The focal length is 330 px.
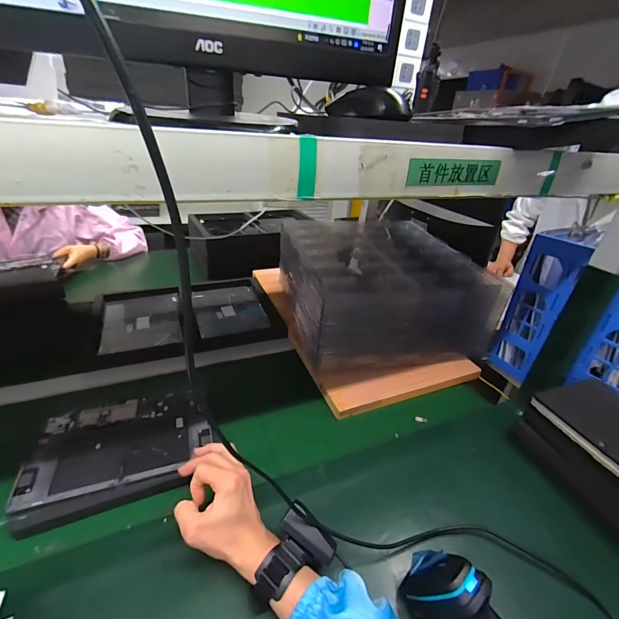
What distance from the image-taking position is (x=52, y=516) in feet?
1.366

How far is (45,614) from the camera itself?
0.355 m

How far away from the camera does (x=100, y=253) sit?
3.571ft

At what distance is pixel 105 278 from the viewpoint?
1156 millimetres

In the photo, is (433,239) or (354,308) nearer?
(354,308)

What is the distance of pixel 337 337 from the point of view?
65.4 centimetres

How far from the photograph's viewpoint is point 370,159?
0.301 metres

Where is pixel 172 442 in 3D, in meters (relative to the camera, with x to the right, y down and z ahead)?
(-0.214, 0.208, 0.514)

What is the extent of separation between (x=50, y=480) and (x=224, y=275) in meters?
0.696

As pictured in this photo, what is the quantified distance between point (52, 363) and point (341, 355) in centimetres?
63.3

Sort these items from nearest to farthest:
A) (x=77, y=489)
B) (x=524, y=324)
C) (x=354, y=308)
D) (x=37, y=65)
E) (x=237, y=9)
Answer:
(x=237, y=9) → (x=37, y=65) → (x=77, y=489) → (x=354, y=308) → (x=524, y=324)

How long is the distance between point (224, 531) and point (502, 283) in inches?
25.54

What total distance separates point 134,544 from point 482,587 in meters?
0.403

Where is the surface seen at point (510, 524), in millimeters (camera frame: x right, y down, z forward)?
(284, 304, 465)

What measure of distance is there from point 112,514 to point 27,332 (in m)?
0.490

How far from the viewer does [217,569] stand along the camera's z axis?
15.35 inches

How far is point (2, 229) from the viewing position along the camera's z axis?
1047 mm

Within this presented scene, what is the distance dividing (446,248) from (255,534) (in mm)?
752

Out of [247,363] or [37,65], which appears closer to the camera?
[37,65]

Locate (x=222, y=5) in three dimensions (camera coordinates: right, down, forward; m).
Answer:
(-0.086, -0.300, 0.325)

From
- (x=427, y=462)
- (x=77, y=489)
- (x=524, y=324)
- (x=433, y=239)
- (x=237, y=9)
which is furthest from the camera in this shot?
(x=433, y=239)

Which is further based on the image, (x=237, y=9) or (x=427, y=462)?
(x=427, y=462)

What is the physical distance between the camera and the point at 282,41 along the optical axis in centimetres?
35.5
